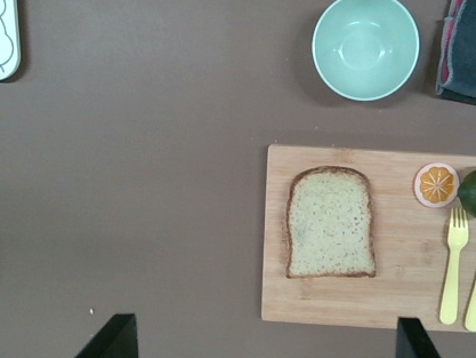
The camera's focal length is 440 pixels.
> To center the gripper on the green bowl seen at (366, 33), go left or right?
right
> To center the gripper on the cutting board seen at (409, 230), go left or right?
right
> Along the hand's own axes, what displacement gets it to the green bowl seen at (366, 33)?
right: 0.095 m / up: 0.175 m / forward: 0.386 m
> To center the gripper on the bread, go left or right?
right
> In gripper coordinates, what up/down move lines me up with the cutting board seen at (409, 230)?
down: 0.070 m
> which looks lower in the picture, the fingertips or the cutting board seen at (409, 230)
the fingertips
